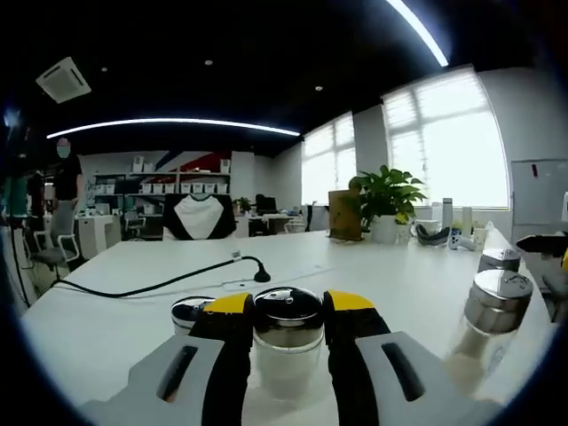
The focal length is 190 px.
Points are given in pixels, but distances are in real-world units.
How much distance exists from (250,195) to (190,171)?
182.4 centimetres

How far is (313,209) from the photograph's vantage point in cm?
200.0

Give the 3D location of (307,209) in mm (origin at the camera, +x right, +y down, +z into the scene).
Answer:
(185, -22, 1968)

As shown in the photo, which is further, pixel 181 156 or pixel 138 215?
pixel 181 156

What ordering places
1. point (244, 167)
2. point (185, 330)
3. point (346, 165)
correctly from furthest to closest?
point (244, 167) > point (346, 165) > point (185, 330)

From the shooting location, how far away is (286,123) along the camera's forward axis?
397.5cm

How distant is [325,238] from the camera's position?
3.282 feet

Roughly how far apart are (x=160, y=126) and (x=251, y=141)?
2665mm

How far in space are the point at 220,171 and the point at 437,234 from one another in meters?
4.970

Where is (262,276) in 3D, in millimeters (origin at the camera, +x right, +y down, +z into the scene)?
(-62, 146, 397)

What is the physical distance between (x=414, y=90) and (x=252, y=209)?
3341mm

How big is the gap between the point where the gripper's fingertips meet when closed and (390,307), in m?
0.242

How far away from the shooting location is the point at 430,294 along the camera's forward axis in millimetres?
263

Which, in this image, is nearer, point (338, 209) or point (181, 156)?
point (338, 209)

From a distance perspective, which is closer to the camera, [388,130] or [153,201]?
[388,130]

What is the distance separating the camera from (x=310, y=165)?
432.1cm

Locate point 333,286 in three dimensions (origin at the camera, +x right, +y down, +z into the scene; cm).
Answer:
(9.3, 16.1, 37.0)

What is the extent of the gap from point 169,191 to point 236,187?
1.843m

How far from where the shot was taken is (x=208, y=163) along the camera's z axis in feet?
15.320

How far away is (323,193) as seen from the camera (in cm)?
391.9

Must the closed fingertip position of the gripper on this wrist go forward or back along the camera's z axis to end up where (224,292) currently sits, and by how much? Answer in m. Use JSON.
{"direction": "forward", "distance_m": 0.206}

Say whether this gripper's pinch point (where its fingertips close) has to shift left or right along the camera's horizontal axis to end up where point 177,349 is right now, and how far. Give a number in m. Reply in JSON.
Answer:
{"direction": "left", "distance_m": 0.037}

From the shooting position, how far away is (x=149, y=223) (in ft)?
12.298

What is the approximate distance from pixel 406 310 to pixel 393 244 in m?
0.589

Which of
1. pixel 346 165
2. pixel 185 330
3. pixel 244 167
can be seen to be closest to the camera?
pixel 185 330

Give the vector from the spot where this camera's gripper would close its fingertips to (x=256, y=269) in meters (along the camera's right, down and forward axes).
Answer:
(-0.086, 0.105, 0.355)

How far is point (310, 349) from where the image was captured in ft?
0.310
